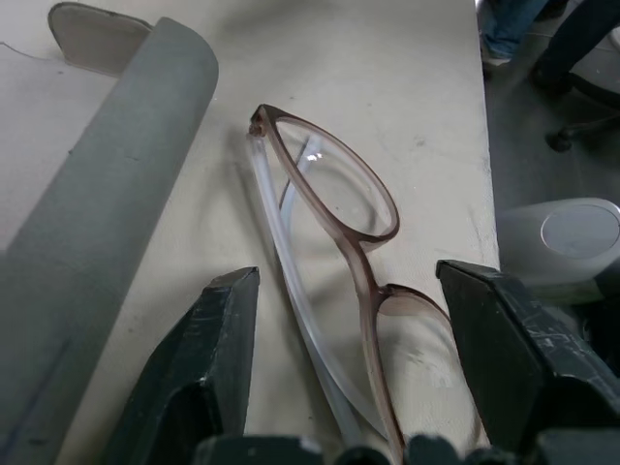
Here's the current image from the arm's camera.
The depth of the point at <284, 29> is 0.18 meters.
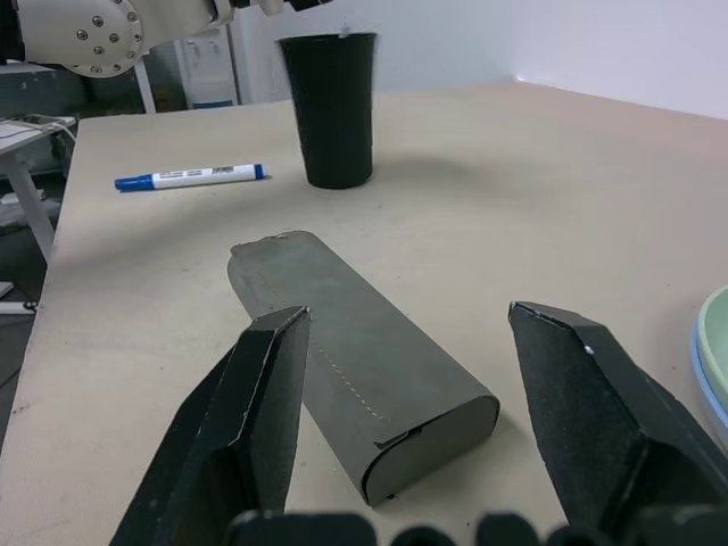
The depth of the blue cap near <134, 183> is 0.40 meters.
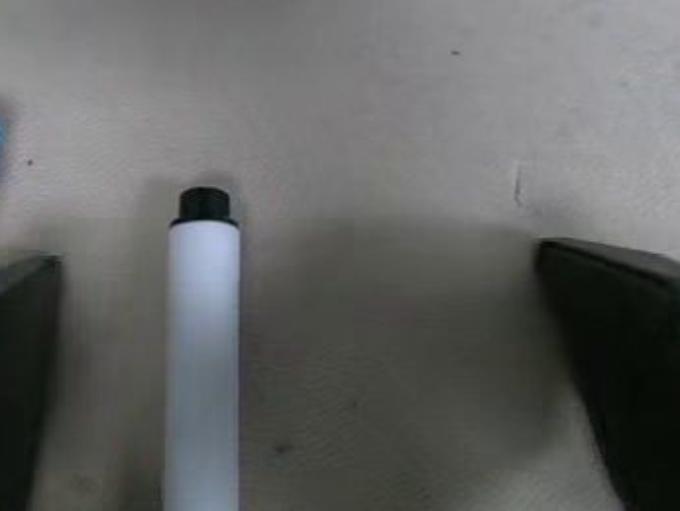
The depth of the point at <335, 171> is 0.12 meters.
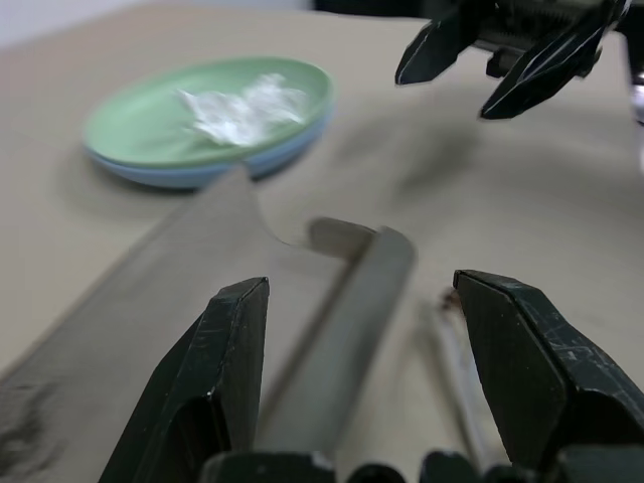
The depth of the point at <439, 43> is 0.21 meters.
